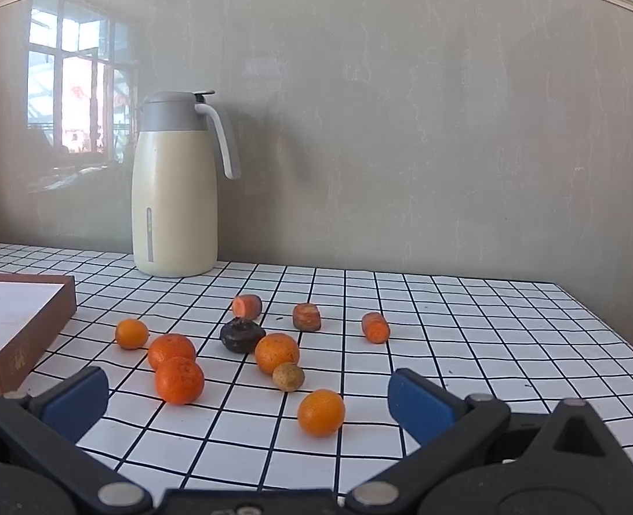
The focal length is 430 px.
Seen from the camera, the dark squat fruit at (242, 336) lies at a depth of 41.1cm.
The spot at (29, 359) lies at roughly 32.7cm from the camera.
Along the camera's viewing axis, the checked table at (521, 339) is 47.8cm out.
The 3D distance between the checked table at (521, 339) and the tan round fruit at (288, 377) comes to 30.4cm.
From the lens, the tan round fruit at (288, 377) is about 34.8cm away.
